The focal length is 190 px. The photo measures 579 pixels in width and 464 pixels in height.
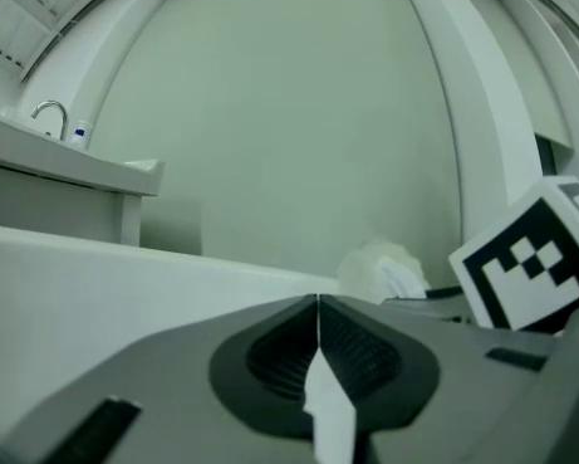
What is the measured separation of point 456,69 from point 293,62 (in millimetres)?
636

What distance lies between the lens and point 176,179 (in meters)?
0.504

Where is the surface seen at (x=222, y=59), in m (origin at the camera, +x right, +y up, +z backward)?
(-0.257, 0.575, -0.489)

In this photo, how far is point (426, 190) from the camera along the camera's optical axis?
1.528 feet

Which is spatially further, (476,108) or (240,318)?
(476,108)

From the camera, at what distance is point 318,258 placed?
0.498 m

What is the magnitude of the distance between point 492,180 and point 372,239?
451mm

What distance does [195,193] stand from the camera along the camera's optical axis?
50.4 centimetres

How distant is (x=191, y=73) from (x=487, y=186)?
1072 mm

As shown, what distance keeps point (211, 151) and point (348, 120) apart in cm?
41.2

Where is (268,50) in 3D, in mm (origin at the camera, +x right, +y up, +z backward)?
(-101, 616, -485)

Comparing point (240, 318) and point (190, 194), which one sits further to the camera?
point (190, 194)

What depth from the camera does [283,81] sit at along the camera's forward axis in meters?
0.487

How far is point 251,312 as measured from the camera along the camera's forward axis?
0.090 m

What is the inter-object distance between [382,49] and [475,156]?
523mm

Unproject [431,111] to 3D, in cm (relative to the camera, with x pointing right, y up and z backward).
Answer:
(47.9, 40.7, -45.2)

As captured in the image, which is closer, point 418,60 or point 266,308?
point 266,308

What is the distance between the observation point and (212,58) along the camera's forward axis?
0.489 m

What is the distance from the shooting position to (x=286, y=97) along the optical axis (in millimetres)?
488

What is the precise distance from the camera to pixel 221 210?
0.508m

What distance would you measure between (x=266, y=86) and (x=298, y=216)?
42.3 centimetres
